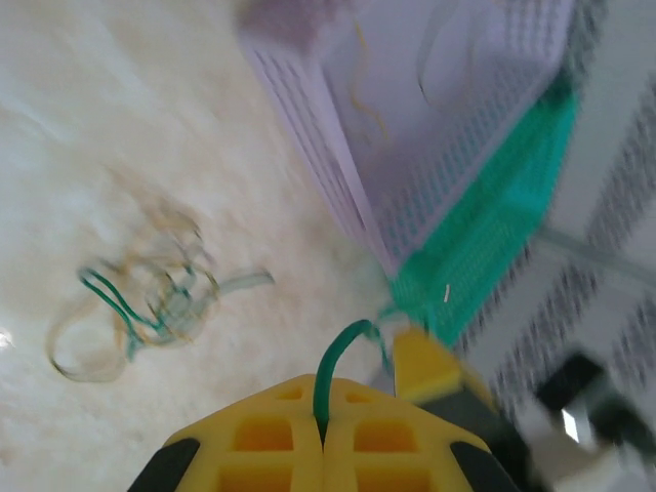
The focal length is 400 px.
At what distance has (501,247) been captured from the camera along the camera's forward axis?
686mm

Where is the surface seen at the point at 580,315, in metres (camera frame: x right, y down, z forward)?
(0.497, 0.126, 0.765)

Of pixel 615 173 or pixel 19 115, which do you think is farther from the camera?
pixel 615 173

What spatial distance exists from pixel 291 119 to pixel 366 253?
26.4 centimetres

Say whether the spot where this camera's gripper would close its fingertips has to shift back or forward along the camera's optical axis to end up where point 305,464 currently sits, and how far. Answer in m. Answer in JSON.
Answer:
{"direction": "back", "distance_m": 0.036}

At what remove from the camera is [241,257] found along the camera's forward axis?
348 mm

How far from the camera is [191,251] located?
30.4 cm

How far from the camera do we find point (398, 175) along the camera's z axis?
449 mm

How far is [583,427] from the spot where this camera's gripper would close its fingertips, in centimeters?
18.2

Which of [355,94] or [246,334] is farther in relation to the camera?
[246,334]

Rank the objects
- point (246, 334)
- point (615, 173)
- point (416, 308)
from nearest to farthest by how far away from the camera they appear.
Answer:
point (246, 334) < point (416, 308) < point (615, 173)

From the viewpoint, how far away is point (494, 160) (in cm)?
49.9

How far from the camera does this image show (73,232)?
0.761 feet

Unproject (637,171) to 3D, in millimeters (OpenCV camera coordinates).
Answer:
(465, -115, 587)

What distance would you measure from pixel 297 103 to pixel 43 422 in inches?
10.93

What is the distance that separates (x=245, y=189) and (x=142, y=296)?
11.0cm

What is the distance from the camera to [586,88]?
1.743 feet

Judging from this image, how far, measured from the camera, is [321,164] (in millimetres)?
305

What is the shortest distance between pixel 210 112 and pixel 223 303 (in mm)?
169

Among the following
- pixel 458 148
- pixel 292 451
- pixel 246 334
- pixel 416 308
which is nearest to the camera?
pixel 292 451

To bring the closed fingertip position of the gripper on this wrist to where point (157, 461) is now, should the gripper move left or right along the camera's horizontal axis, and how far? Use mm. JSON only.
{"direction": "left", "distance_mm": 25}

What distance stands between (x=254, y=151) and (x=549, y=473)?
272 millimetres

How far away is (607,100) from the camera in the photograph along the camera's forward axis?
0.527 m

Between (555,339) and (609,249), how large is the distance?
0.675ft

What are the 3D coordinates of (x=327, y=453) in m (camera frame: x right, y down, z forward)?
(0.001, 0.031, 0.061)

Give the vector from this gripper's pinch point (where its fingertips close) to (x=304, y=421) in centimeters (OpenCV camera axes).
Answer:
(-0.4, -0.4, -2.3)

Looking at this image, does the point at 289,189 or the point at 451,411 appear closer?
the point at 451,411
